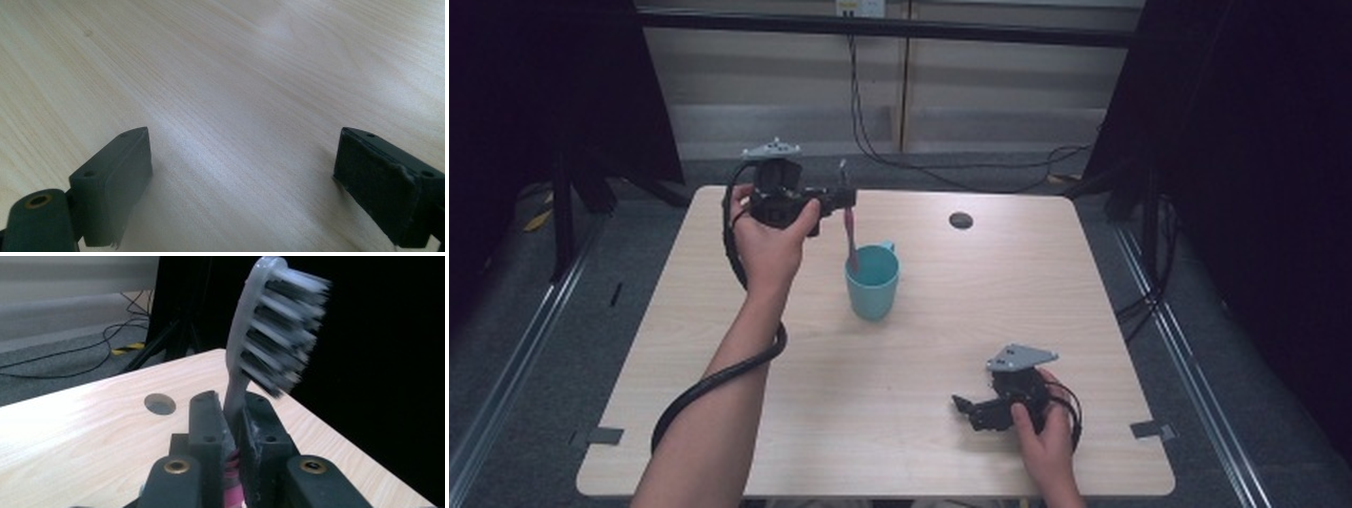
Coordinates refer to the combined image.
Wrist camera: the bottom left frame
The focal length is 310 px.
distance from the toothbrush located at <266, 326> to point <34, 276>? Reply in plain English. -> The segment joining the toothbrush located at <266, 326> and point <34, 276> has a length of 62.0in.
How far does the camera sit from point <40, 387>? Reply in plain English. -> Point <40, 387> sits 51.8in from the camera.
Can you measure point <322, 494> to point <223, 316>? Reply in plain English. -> The 3D distance between point <322, 494> and point <223, 316> comes to 53.6in.
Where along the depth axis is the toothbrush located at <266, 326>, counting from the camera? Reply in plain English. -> The toothbrush located at <266, 326> sits 3.3in from the camera.
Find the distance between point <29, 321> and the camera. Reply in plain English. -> Point <29, 321> sits 64.0in from the camera.
